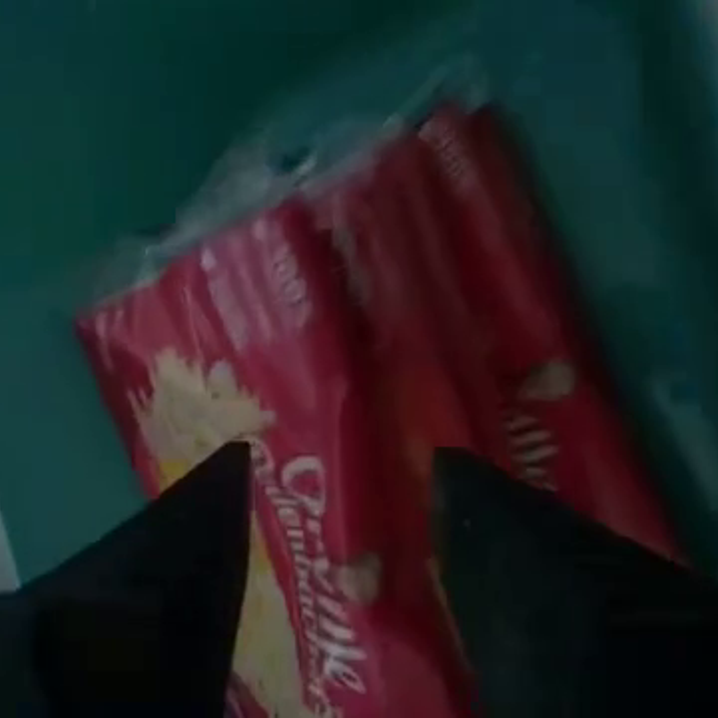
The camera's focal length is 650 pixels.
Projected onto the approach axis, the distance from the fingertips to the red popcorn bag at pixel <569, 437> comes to 53 millimetres.
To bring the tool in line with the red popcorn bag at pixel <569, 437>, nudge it right.
